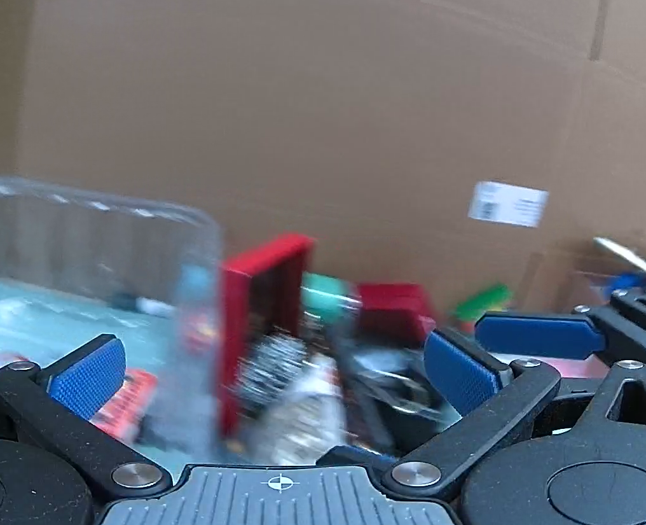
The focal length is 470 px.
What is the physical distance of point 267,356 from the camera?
1.102ft

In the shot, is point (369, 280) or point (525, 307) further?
point (525, 307)

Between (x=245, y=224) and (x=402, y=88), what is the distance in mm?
189

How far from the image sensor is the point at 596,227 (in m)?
0.488

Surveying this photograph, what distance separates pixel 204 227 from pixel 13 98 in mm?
223

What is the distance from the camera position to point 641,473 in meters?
0.052

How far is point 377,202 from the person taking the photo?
0.443 m

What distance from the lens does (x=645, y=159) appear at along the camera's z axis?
0.460 metres

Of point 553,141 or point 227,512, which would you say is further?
point 553,141

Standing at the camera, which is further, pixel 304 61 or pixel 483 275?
pixel 483 275

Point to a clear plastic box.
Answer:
(80, 237)

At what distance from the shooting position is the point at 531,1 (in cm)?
37.3

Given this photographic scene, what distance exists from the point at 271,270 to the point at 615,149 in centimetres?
39.9

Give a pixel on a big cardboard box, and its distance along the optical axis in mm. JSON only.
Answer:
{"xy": [322, 46], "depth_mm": 375}

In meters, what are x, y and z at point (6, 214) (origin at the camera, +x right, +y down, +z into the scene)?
(-0.289, -0.039, 0.368)

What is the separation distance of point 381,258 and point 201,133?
0.209 metres

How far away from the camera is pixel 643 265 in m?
0.417

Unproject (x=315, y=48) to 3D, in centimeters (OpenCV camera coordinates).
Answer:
(-0.4, -17.9, 37.5)

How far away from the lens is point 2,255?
1.276 ft
